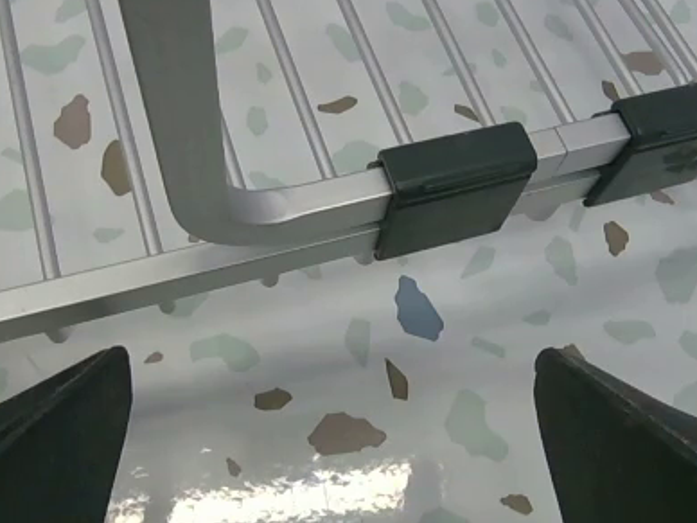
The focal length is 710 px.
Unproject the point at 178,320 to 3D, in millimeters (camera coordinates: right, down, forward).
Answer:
(-49, 17, 203)

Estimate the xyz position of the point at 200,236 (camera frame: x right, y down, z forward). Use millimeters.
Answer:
(-28, -5, 134)

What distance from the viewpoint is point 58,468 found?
11.4 centimetres

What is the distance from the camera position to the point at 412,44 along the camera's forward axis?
0.261m

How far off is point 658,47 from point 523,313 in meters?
0.131

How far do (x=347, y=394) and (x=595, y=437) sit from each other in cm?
9.7

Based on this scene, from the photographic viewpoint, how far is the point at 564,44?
0.886ft

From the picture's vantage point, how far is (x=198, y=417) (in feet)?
0.630

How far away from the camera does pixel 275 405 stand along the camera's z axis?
196mm

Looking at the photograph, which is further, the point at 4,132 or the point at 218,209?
the point at 4,132

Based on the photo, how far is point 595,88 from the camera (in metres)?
0.262

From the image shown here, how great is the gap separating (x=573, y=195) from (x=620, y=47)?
13.4 cm

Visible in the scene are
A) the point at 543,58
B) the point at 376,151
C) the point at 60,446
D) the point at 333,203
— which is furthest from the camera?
the point at 543,58

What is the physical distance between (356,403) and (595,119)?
99 millimetres

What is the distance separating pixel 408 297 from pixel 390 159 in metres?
0.082

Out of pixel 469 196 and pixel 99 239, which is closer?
pixel 469 196

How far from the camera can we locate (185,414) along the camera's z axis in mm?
192

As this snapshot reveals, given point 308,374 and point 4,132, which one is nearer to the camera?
point 308,374

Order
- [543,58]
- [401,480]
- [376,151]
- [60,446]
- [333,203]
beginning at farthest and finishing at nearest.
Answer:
[543,58]
[376,151]
[401,480]
[333,203]
[60,446]

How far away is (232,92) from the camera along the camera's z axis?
24.2 cm

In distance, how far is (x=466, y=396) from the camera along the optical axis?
20.4 cm

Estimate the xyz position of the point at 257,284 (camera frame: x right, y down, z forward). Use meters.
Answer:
(-0.027, 0.007, 0.211)

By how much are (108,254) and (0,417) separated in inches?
4.40
